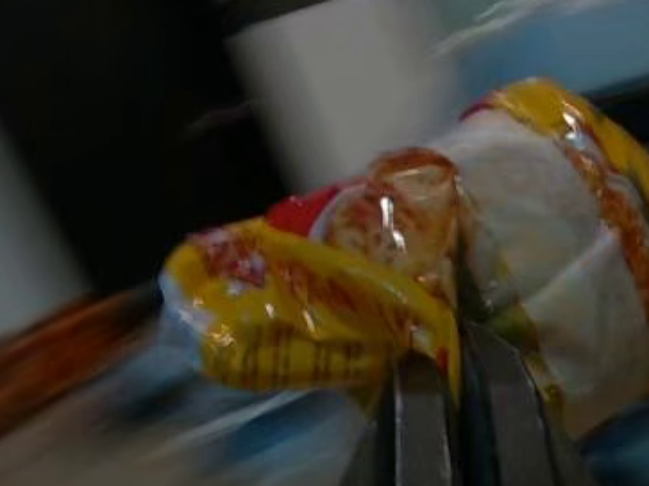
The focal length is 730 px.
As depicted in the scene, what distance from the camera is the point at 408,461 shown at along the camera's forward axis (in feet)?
0.25

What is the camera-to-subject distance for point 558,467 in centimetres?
7.6

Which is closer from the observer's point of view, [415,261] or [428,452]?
[428,452]

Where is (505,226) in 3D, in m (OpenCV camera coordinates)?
(0.031, -0.003, 0.123)

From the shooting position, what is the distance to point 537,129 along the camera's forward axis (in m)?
0.14

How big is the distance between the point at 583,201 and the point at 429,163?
29 mm

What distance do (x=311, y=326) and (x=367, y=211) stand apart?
22 mm

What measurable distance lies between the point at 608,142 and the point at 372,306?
0.07m

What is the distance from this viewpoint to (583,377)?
12.2cm

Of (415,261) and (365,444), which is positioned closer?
(365,444)

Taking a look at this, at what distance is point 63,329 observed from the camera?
0.91 metres

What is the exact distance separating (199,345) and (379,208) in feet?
0.12

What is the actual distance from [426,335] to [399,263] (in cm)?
1.7

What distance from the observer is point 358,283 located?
4.30 inches

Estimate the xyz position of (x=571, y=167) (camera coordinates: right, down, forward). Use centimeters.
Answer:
(4.7, -1.4, 13.4)

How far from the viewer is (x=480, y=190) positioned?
0.13m

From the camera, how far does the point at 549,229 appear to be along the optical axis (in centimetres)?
12.5

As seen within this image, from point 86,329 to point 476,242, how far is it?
33.93 inches

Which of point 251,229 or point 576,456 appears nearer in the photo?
point 576,456

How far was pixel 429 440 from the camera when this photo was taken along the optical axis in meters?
0.08

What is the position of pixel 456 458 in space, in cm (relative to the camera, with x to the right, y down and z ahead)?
(1.5, 2.4, 7.9)
